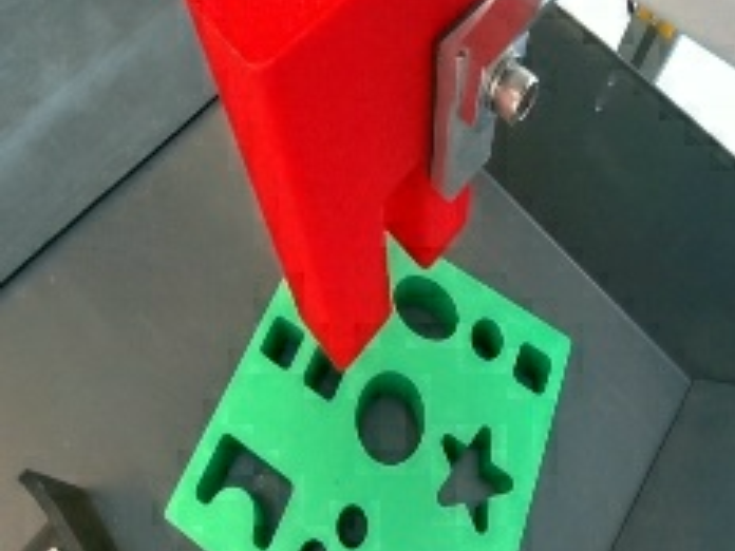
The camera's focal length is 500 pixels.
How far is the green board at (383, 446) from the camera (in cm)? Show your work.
Real span ≈ 24.0 cm
Edge pixels: (219, 403), (534, 487)
Apparent span = √((534 - 219)² + (487 - 403)²) = 326 px
Distance from the camera = focal length × real span / apparent span = 500 × 24.0 / 326 = 36.8 cm
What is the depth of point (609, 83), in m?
0.401
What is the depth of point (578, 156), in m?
0.444
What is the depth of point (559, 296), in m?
0.473
